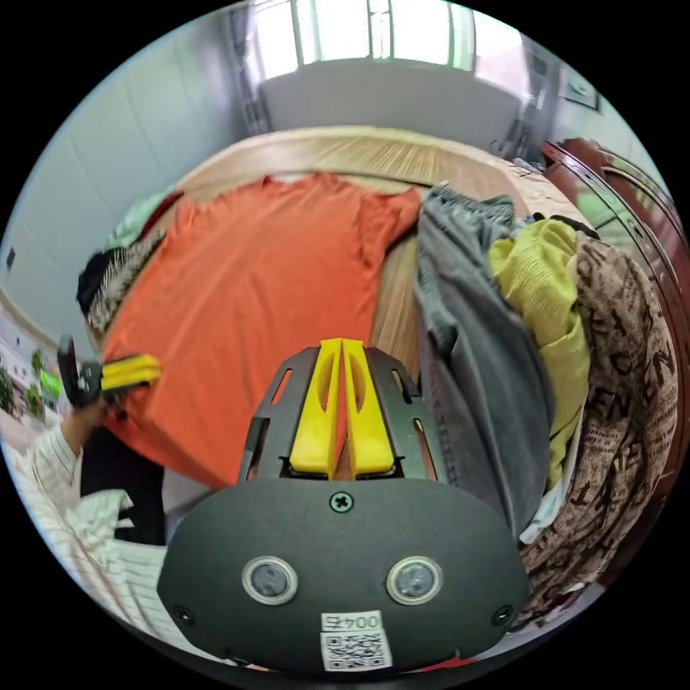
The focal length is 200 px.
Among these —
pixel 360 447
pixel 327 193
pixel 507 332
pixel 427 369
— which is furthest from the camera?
pixel 327 193

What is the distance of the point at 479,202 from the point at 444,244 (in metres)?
0.22

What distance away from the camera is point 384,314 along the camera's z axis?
0.922 ft

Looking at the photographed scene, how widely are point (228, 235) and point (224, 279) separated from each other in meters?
0.15

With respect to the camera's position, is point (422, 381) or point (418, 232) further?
point (418, 232)

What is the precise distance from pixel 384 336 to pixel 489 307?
138 mm

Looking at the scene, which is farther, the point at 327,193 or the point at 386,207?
the point at 327,193

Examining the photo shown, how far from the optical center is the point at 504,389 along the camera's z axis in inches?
6.16

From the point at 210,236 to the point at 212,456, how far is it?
47.5 cm

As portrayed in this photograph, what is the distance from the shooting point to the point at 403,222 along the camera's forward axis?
31.9 cm

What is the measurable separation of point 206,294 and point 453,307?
391 millimetres

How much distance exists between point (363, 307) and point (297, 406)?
0.22m

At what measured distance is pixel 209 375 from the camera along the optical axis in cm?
24.9

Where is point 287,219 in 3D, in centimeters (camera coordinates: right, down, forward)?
(-12.8, -28.3, 37.2)

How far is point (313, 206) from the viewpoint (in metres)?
0.39

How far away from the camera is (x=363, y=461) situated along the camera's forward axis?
6.0 cm

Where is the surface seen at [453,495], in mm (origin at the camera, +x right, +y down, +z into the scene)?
(31, 41, 43)

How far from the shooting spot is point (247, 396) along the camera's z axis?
237 millimetres

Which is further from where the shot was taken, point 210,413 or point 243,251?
point 243,251

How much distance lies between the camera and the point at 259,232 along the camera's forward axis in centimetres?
35.9

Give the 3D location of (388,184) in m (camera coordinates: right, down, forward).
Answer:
(0.114, -0.441, 0.422)

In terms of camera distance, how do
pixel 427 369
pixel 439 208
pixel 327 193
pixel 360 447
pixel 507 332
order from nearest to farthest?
pixel 360 447, pixel 507 332, pixel 427 369, pixel 439 208, pixel 327 193

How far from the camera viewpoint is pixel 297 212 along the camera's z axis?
382 millimetres
